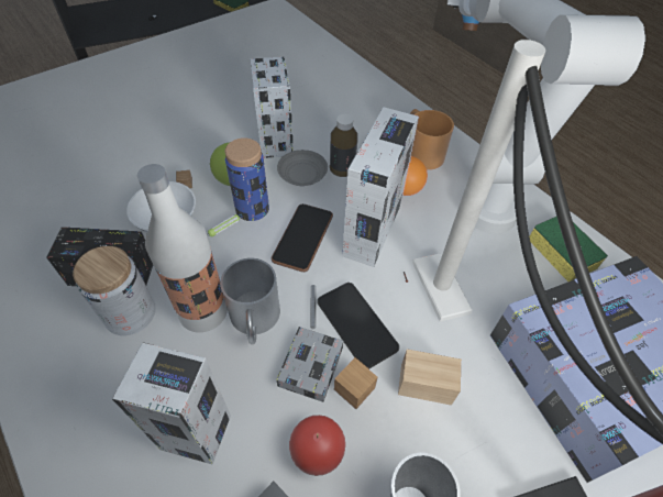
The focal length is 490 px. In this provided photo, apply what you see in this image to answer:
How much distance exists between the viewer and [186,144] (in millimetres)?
1005

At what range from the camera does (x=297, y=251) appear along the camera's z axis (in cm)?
83.6

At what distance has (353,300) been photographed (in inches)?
30.69

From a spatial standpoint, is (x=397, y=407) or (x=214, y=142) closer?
(x=397, y=407)

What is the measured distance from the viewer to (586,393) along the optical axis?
60.4 cm

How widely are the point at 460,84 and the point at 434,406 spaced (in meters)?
2.259

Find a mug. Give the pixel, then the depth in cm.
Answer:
(251,288), 78.4 cm

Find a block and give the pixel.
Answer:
[430,377]

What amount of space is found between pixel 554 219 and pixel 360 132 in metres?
0.430

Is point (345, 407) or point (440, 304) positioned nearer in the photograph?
point (345, 407)

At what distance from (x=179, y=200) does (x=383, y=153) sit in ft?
1.345

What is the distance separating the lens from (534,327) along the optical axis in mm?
658

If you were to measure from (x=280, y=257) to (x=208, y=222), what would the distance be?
0.524 feet

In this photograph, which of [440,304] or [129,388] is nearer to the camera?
[129,388]

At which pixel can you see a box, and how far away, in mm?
(310, 364), 692 mm

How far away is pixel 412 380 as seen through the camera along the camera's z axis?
2.140ft

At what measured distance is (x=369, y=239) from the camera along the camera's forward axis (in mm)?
775

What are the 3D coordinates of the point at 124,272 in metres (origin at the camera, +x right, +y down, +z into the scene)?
(-0.278, 0.032, 0.655)

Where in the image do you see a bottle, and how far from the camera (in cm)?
(342, 145), 89.4 cm

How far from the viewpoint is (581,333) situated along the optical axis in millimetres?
654

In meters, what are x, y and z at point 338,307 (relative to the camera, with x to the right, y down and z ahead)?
(0.010, 0.093, 0.772)
